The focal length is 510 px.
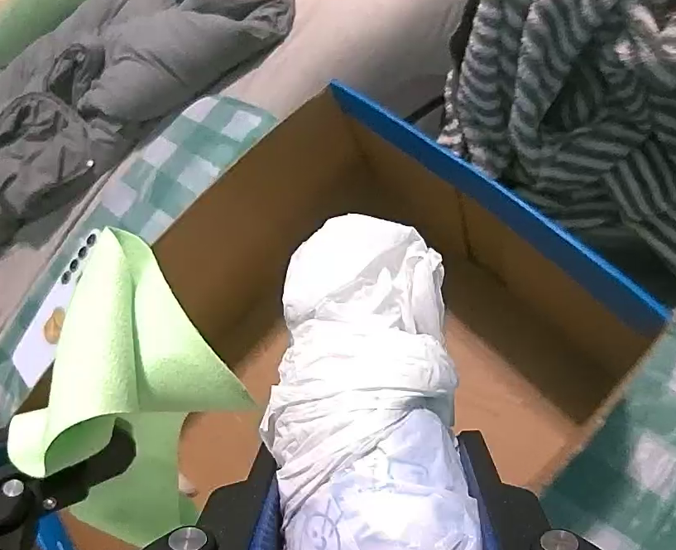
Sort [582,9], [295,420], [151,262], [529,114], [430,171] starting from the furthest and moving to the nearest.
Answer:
[529,114]
[582,9]
[430,171]
[151,262]
[295,420]

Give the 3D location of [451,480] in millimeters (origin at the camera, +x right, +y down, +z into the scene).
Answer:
(20, 36, 83)

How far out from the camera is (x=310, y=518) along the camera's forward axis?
3.25 inches

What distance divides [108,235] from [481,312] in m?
0.23

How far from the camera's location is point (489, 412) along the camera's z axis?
11.20 inches

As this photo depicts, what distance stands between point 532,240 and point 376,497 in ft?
0.57

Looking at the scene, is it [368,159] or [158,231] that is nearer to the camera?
[368,159]

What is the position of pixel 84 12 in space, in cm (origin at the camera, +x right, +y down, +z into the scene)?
(-63.5, -66.2, 103.9)

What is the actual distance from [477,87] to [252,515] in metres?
0.43

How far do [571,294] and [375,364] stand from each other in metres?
0.17

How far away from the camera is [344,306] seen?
0.338 ft

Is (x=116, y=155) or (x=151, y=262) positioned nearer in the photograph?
(x=151, y=262)

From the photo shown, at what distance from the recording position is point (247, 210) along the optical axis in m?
0.31

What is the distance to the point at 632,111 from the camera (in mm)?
377

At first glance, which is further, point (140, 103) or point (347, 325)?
point (140, 103)

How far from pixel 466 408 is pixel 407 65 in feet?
2.72

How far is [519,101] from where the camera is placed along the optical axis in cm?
40.6

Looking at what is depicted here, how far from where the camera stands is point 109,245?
0.15 meters

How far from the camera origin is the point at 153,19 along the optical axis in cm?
85.4

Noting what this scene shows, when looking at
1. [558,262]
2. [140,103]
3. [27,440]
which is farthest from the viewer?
[140,103]

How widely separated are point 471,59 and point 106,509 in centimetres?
42.9

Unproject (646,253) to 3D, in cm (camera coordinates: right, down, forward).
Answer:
(31.8, -2.8, 46.0)

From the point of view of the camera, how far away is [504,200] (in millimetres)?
222
